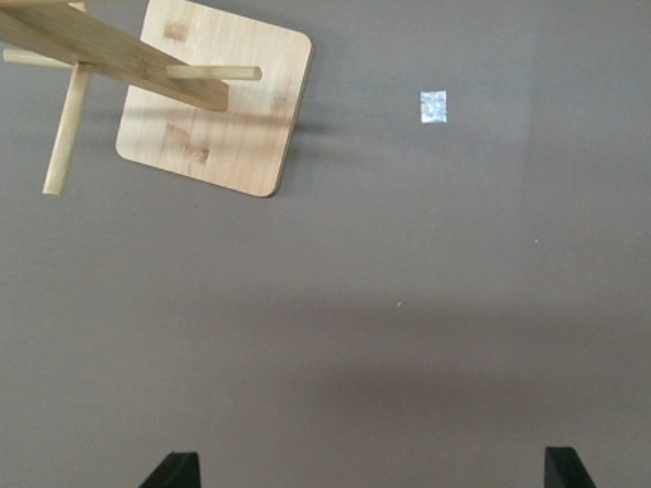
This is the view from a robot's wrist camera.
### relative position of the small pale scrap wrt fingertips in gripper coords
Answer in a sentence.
Travel 29 mm right, 163 mm up and 406 mm forward.

